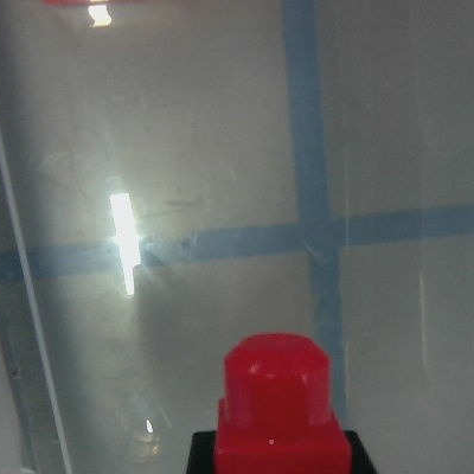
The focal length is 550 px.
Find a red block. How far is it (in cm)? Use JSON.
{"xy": [282, 448], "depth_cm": 12.0}
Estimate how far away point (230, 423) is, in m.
0.131
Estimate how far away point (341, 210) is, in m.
0.175
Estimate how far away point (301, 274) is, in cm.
17.9
